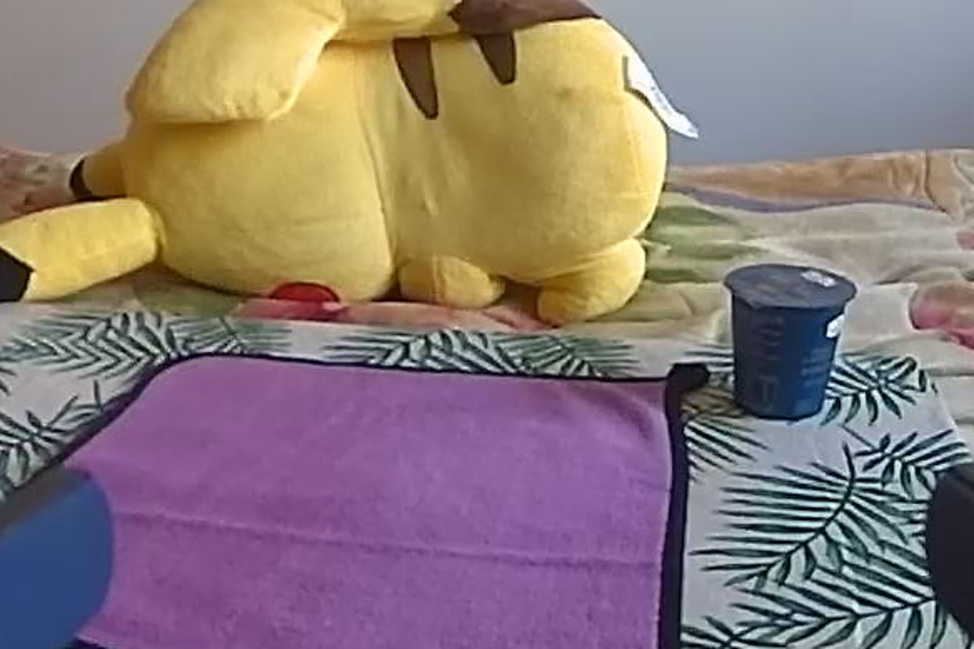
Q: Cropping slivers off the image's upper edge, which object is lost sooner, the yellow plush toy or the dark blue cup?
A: the yellow plush toy
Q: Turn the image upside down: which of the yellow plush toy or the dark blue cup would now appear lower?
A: the yellow plush toy
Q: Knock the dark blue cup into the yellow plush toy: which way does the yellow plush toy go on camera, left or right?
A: left
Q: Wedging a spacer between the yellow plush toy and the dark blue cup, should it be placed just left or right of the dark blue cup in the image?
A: left
